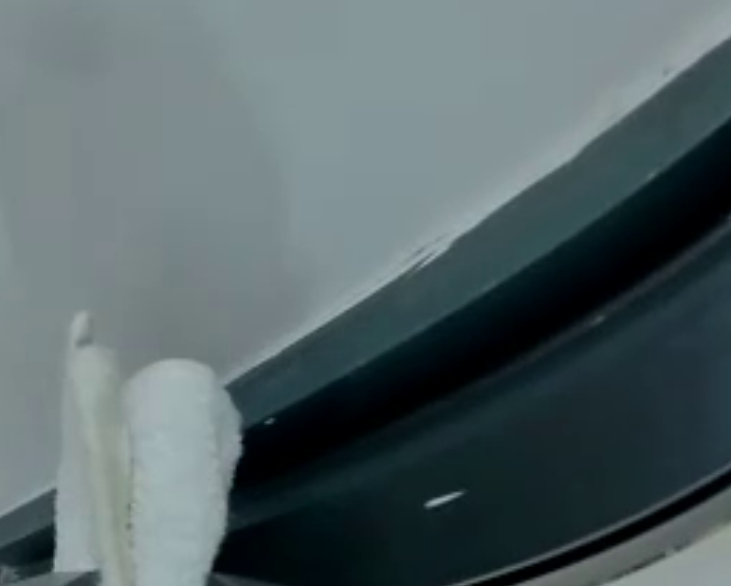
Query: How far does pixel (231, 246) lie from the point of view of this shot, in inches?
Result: 5.7 in or so.
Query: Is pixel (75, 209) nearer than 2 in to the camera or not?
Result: nope
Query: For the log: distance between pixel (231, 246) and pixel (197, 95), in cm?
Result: approx 5.1 cm
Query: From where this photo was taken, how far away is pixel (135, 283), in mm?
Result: About 145 mm from the camera.
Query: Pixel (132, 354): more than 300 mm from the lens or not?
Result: nope
